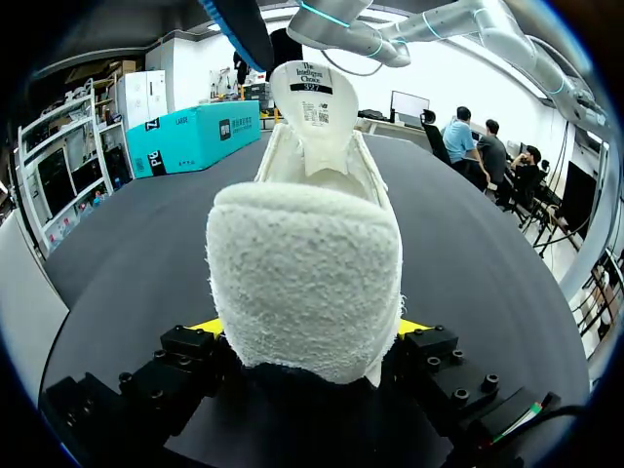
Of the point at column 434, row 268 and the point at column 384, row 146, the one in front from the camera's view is the point at column 434, row 268.
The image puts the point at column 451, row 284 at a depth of 162 millimeters.
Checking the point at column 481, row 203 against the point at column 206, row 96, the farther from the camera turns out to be the point at column 206, row 96.
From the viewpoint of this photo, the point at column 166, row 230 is 223 millimeters away.
